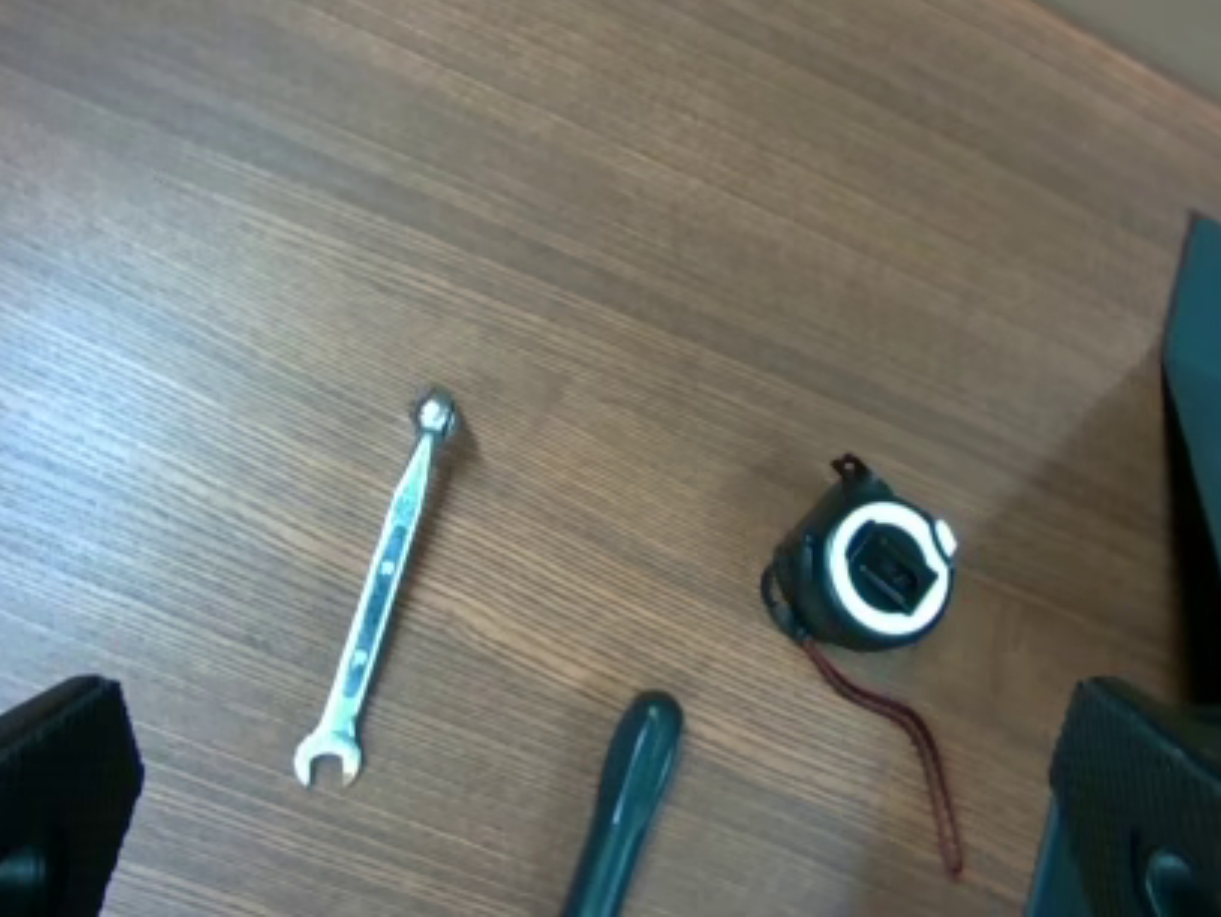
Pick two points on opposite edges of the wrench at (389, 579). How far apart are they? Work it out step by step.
Actual size ≈ 12.1 cm
Edges: (331, 752), (452, 397)
Apparent size = sqrt((452 - 331)^2 + (752 - 397)^2) = 375 px
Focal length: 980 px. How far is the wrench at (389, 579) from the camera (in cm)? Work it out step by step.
Depth = focal length * actual size / apparent size = 980 * 12.1 / 375 = 31.6 cm
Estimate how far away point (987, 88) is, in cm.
44.6
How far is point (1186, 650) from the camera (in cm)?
38.9
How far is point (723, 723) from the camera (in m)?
0.34
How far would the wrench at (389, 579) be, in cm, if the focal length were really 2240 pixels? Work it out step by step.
Depth = focal length * actual size / apparent size = 2240 * 12.1 / 375 = 72.3 cm
